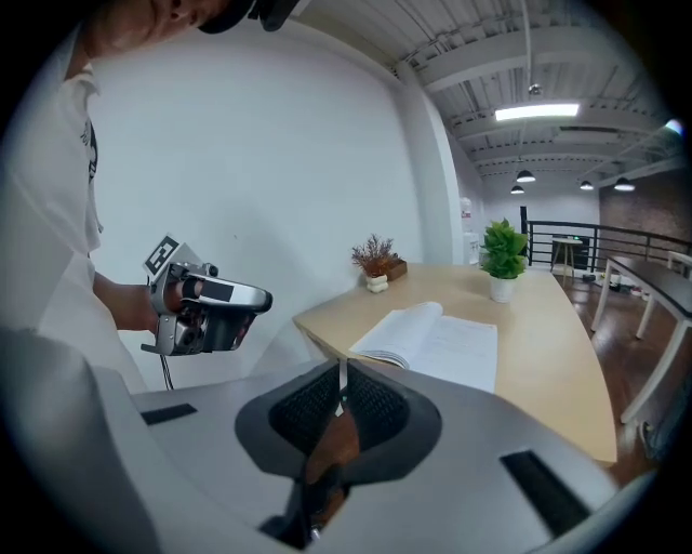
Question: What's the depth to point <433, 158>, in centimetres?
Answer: about 120.0 cm

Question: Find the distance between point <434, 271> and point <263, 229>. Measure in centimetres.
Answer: about 95.8 cm

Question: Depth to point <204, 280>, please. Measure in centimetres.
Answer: about 15.2 cm

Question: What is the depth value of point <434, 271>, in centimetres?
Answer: about 94.1 cm

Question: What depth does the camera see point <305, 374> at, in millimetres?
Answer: about 84 mm

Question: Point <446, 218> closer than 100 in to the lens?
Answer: yes

